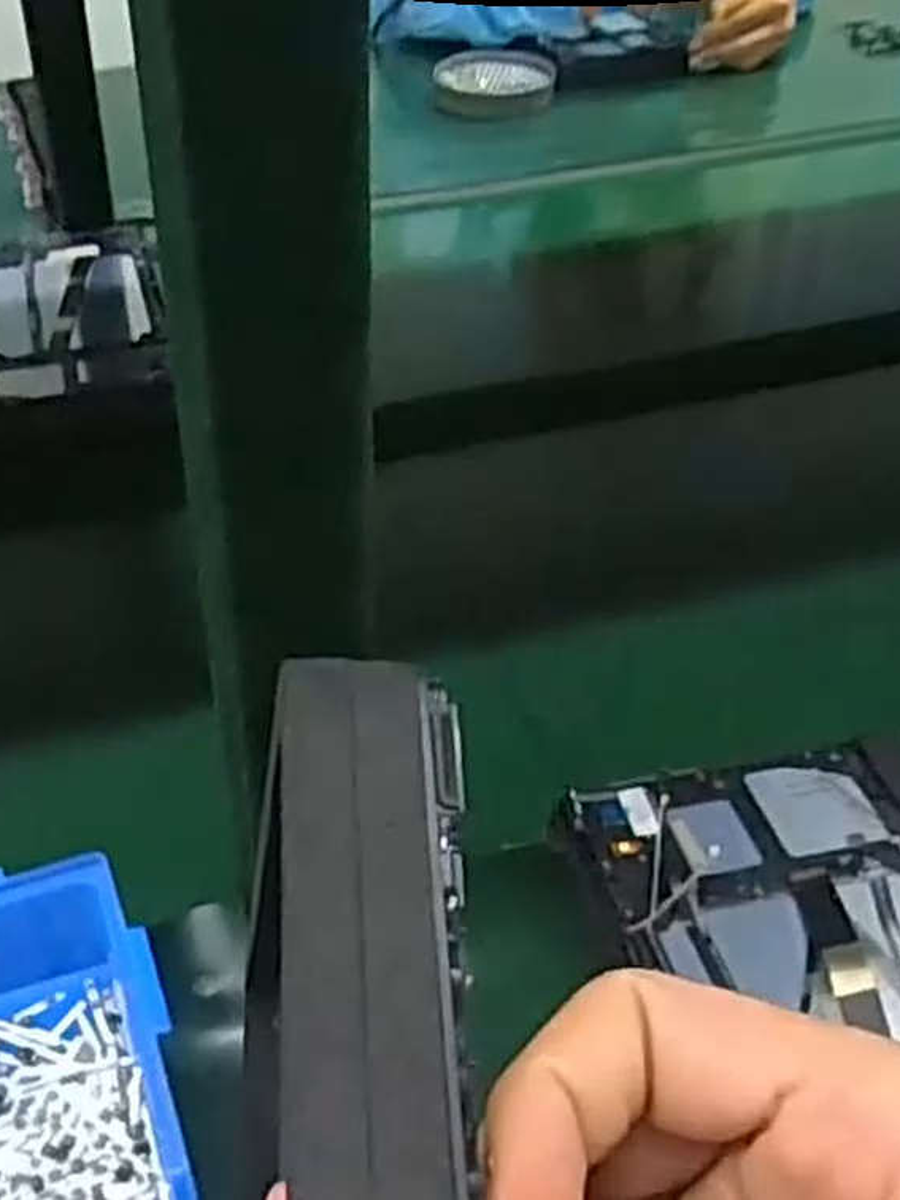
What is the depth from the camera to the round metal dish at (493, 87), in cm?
113.5
